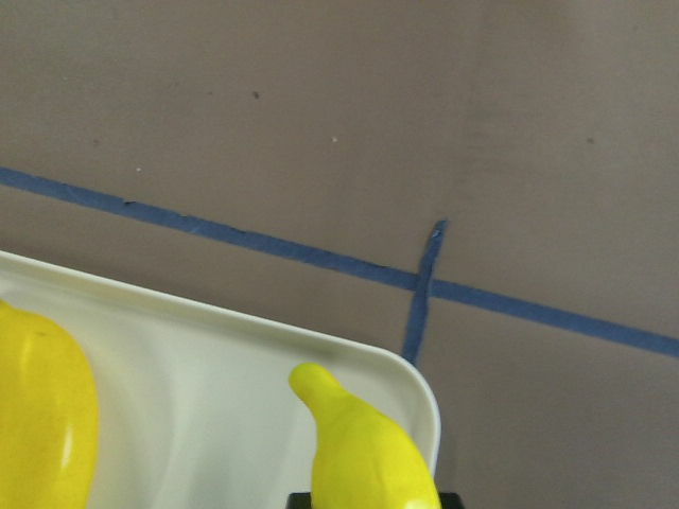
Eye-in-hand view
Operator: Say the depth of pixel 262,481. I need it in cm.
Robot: 22.8 centimetres
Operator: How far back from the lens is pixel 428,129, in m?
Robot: 0.287 metres
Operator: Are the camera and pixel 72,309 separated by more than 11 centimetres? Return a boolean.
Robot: true
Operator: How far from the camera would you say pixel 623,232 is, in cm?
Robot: 27.0 centimetres
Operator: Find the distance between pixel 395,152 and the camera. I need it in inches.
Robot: 11.1 inches
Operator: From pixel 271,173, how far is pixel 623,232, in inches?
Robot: 7.8 inches
